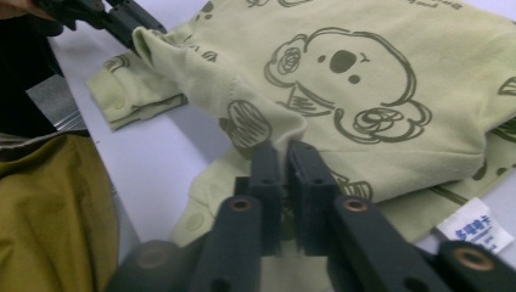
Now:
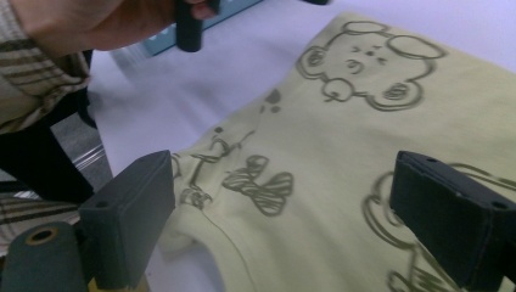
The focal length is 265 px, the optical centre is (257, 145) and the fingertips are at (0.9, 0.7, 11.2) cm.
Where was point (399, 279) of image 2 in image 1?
[281, 104]
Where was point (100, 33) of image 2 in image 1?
out of view
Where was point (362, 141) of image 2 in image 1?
[270, 28]
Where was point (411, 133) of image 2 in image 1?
[304, 14]
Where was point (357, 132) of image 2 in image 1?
[268, 22]
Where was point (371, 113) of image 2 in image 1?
[280, 9]
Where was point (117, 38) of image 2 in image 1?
out of view
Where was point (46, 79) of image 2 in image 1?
out of view
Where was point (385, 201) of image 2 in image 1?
[278, 61]
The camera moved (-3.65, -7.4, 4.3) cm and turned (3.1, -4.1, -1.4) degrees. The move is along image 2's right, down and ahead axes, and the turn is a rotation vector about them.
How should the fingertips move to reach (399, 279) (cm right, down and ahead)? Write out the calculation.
Match in image 1: (281, 104)
Lens distortion: small
Without the rotation = (281, 104) rotated by (-3.1, 4.1, 1.4) degrees = (301, 119)
Parallax in y = 119 - 279 = -160 px
Pixels from centre = 119 - 145 = -26 px
Depth = (focal length · move down - pixels from centre · move ahead) / parallax = (265 · (-7.4) - (-26) · 4.3) / (-160) = (-1961 - (-111.8)) / (-160) = -1849.2 / (-160) = 11.6 cm
Right of the camera = (x - centre x) · depth / focal length = (399 - 257) · 11.6 / 265 = 6.2 cm
Down from the camera = (y - centre y) · depth / focal length = (279 - 145) · 11.6 / 265 = 5.9 cm
From the fingertips = (right, down, depth) - fingertips = (6.2, 5.9, 11.6) - (0.9, 0.7, 11.2) = (5.3, 5.2, 0.4) cm
Between the fingers? no
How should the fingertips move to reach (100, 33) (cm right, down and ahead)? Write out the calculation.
Match in image 1: out of view, so can't triangulate
Depth ≈ 21.2 cm
Right of the camera = (x - centre x) · depth / focal length = (100 - 257) · 21.2 / 265 = -12.6 cm
Down from the camera = (y - centre y) · depth / focal length = (33 - 145) · 21.2 / 265 = -9.0 cm
From the fingertips = (right, down, depth) - fingertips = (-12.6, -9.0, 21.2) - (0.9, 0.7, 11.2) = (-13.5, -9.7, 10.0) cm
Between the fingers? no
